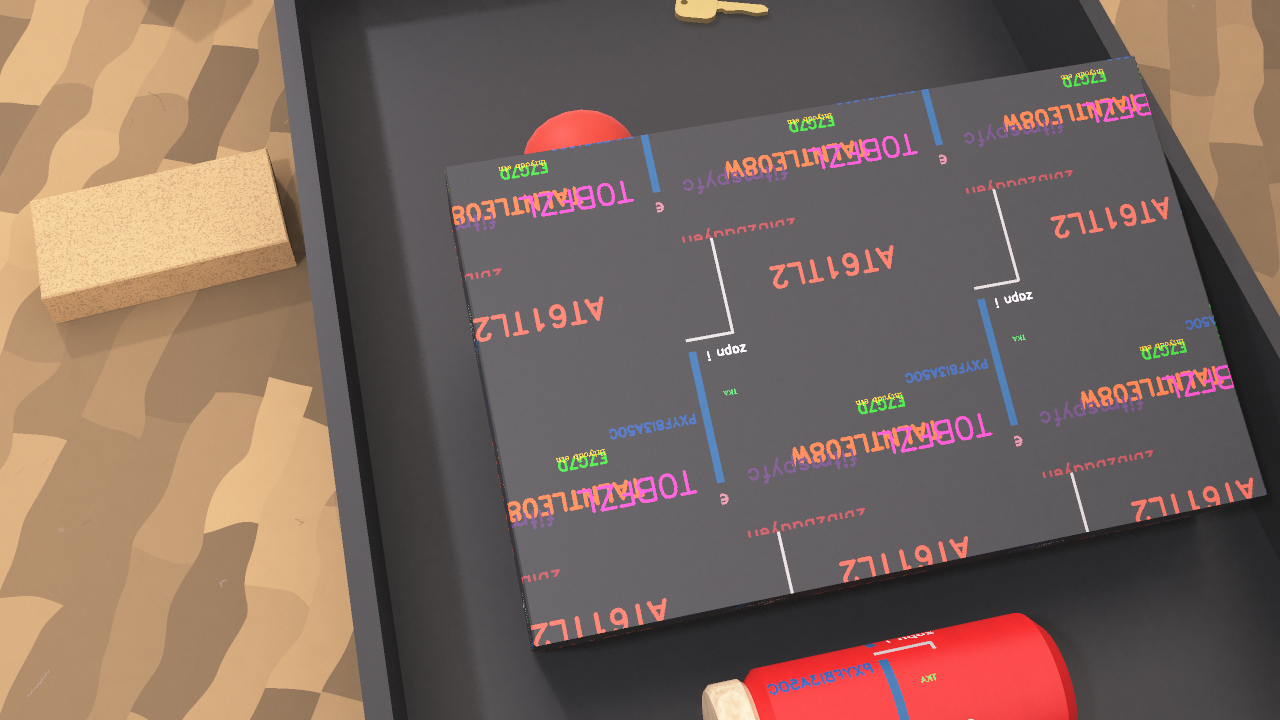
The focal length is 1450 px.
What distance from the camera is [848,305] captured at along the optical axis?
58.8cm

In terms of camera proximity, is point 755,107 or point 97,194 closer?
point 97,194

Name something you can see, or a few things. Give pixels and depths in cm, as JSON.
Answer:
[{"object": "key", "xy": [712, 7], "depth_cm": 81.4}]

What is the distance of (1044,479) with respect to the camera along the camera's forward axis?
578mm

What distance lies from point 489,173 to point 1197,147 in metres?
0.40

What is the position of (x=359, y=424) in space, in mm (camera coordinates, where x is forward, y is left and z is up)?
(624, 120, -28)

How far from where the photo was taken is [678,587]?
1.820 ft

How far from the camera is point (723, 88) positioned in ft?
2.58

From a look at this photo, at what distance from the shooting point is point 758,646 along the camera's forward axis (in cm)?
60.9

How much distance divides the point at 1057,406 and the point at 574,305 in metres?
0.20

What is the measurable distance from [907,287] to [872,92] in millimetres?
225

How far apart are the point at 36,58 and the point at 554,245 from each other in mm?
384

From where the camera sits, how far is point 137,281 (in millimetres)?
691

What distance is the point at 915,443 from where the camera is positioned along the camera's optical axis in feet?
1.89

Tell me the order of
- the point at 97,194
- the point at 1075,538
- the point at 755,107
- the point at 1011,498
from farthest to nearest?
1. the point at 755,107
2. the point at 97,194
3. the point at 1075,538
4. the point at 1011,498

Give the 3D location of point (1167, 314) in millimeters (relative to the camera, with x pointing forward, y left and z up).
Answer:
(599, -217, 19)

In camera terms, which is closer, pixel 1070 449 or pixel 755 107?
pixel 1070 449

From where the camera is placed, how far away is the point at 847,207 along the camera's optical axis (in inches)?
23.52
